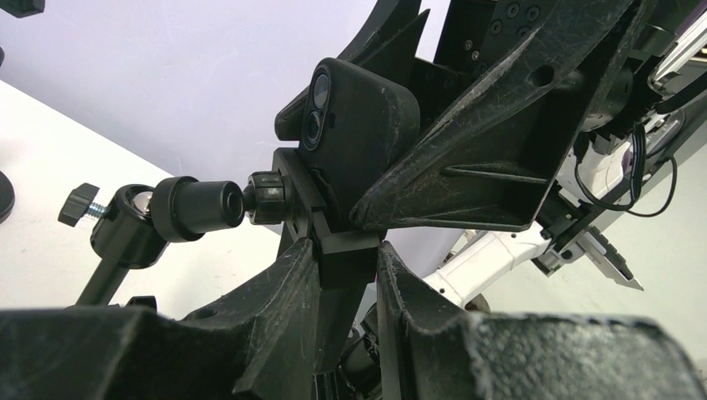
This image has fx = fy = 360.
What's the distance to point column 86, row 313 from the camera position? (Unit: m) Tell me briefly. Answer: Roughly 0.034 m from the viewpoint.
What's the distance to point column 318, row 21 from the camera position? (Unit: m) Tell me briefly. Answer: Roughly 0.567 m from the viewpoint.
What's the distance to point column 551, row 152 from the camera position? (Unit: m) Tell me briefly. Answer: Roughly 0.142 m from the viewpoint.
